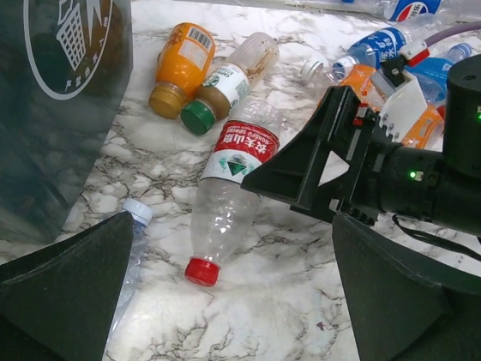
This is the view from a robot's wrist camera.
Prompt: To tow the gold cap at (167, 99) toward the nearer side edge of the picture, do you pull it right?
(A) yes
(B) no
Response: B

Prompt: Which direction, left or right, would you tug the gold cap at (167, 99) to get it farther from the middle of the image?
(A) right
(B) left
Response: B

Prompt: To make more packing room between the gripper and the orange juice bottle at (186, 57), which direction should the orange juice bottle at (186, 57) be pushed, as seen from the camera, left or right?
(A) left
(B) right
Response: A

